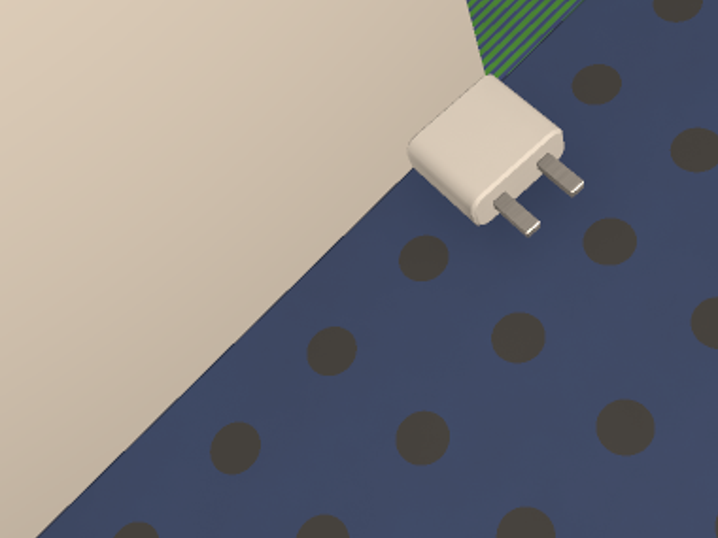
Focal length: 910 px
**Question:** Tell me: the spot at x=257, y=165 or the plug at x=492, y=153, which is nearer the camera? Reply in plain English.
**Answer:** Out of the spot at x=257, y=165 and the plug at x=492, y=153, closest to the camera is the plug at x=492, y=153.

**Question:** Tell me: the spot at x=717, y=282 or the spot at x=337, y=133, which is nearer the camera? Reply in plain English.
**Answer:** Out of the spot at x=717, y=282 and the spot at x=337, y=133, closest to the camera is the spot at x=717, y=282.

**Question:** Tell me: the spot at x=416, y=68 or the spot at x=584, y=416, which is nearer the camera? Reply in plain English.
**Answer:** Out of the spot at x=416, y=68 and the spot at x=584, y=416, closest to the camera is the spot at x=584, y=416.

**Question:** Tell me: the spot at x=314, y=67 or the spot at x=569, y=25, which is nearer the camera? Reply in plain English.
**Answer:** Out of the spot at x=314, y=67 and the spot at x=569, y=25, closest to the camera is the spot at x=569, y=25.

